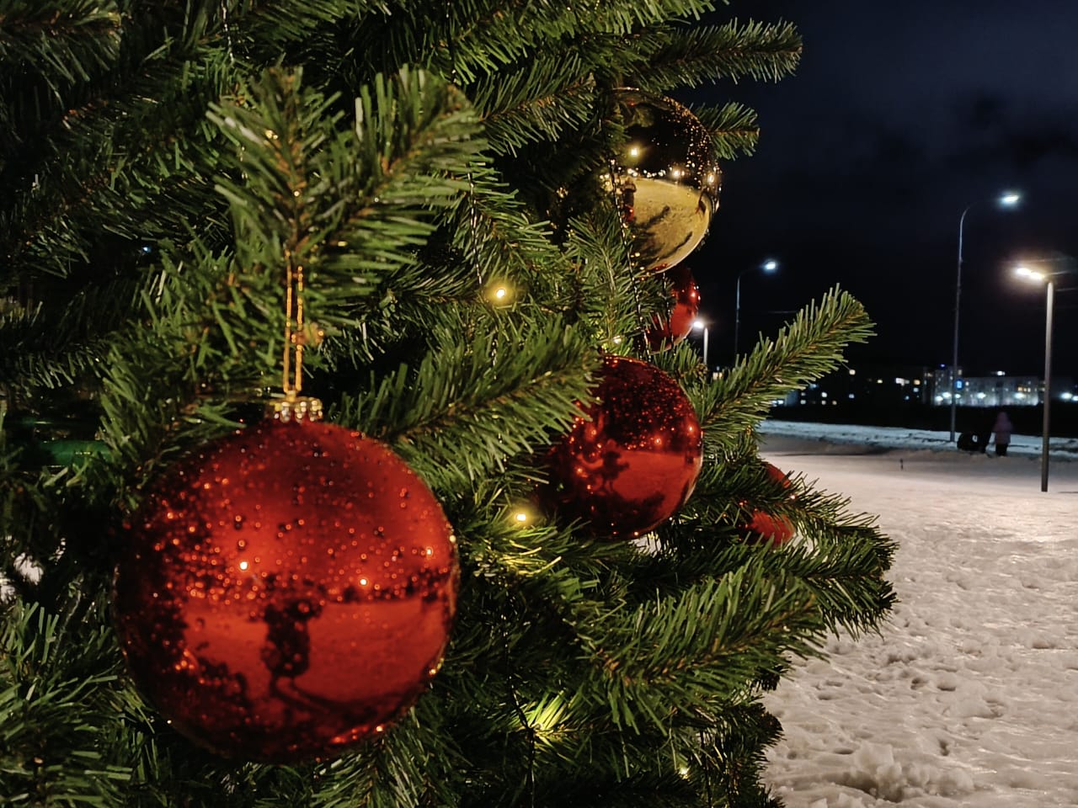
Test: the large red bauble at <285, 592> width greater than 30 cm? no
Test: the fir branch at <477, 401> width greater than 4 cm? yes
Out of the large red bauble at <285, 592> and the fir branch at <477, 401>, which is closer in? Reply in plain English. the large red bauble
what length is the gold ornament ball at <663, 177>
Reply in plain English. I'd put the gold ornament ball at <663, 177> at 15.7 cm.
